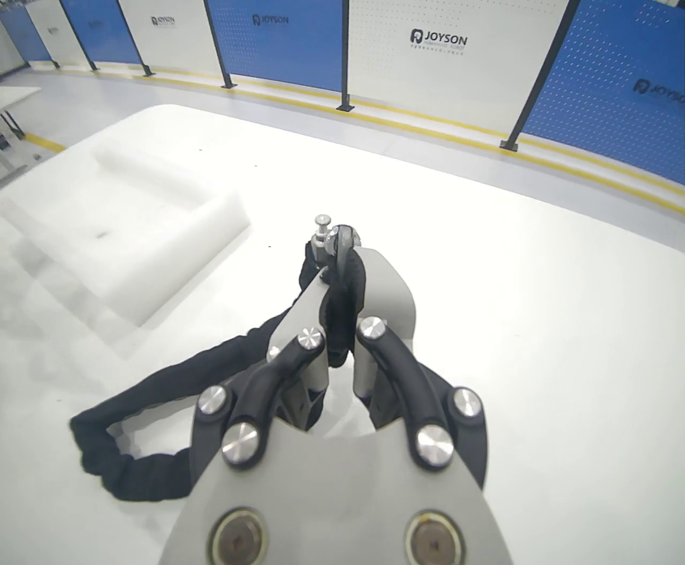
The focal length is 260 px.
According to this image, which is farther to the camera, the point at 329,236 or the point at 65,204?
the point at 65,204

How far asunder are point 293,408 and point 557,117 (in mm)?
2494

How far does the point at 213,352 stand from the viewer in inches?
7.74

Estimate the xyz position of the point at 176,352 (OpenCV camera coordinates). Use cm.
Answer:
(-13.9, 6.9, 21.1)

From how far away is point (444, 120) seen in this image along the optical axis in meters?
2.12

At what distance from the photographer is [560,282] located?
0.847ft

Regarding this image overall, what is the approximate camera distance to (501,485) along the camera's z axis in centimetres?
15.6

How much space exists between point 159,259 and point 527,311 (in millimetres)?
338

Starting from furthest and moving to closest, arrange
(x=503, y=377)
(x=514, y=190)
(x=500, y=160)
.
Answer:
(x=500, y=160) → (x=514, y=190) → (x=503, y=377)

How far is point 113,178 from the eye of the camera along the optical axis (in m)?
0.33

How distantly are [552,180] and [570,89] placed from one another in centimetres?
58.2

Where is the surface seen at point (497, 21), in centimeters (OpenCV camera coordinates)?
(98.5, -157.8, 148.5)

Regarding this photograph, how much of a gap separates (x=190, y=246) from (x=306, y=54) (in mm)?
2676

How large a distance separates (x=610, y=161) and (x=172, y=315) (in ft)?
8.93

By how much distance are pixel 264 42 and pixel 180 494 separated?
121.18 inches

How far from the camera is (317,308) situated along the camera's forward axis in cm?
10.3

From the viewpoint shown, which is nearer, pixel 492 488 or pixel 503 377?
pixel 492 488

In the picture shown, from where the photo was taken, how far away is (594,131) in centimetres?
163.2

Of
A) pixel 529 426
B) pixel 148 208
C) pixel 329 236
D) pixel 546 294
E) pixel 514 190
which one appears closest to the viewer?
pixel 329 236

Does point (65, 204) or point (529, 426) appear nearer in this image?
point (529, 426)

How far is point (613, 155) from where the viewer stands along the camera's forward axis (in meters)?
1.67

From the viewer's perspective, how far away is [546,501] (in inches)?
5.88

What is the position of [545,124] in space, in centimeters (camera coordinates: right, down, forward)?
(147.8, -106.4, 176.6)
